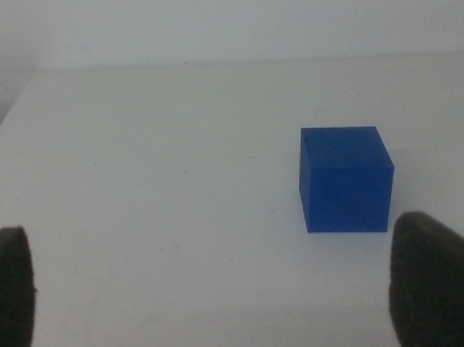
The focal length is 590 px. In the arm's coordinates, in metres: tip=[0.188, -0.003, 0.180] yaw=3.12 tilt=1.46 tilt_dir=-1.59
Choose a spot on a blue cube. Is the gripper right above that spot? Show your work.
Blue cube: at (345, 180)
Spot straight below the gripper: below the picture
Error right in the picture ~ 0.083 m
Error up in the picture ~ 0.215 m
Picture right, in the arm's axes = (cos(yaw), sin(yaw)) = (cos(3.12), sin(3.12)) = (-1.000, 0.022)
Picture up, in the arm's axes = (-sin(yaw), cos(yaw)) = (-0.022, -1.000)
Move = error right * picture right + error up * picture up = 0.083 * (-1.000, 0.022) + 0.215 * (-0.022, -1.000) = (-0.088, -0.213) m
New position = tip + move = (0.188, -0.003) + (-0.088, -0.213) = (0.100, -0.216) m
Length of the move = sqrt((-0.088)**2 + (-0.213)**2) = 0.230 m
Lined up (within 0.02 m)? 0.230 >= 0.02, so no
